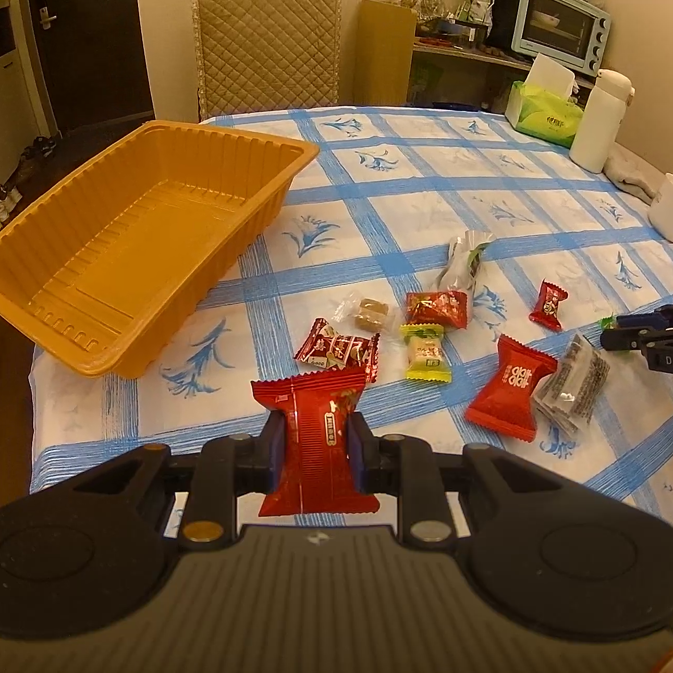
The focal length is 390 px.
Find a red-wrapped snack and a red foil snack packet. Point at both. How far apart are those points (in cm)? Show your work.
Red-wrapped snack: at (546, 314), depth ≈ 28.4 cm
Red foil snack packet: at (326, 349), depth ≈ 25.4 cm
Gap across the image ≈ 18.6 cm
Depth gap = 28.4 - 25.4 = 3.0 cm
Total distance = √(gap across the image² + depth gap²) = √(18.6² + 3.0²) = 18.8 cm
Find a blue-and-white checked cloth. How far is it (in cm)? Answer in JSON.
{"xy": [369, 220], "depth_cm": 36.3}
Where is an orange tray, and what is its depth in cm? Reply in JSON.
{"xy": [106, 264], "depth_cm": 31.5}
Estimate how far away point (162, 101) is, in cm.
113.2
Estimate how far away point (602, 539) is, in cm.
4.7
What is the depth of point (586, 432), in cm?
22.6
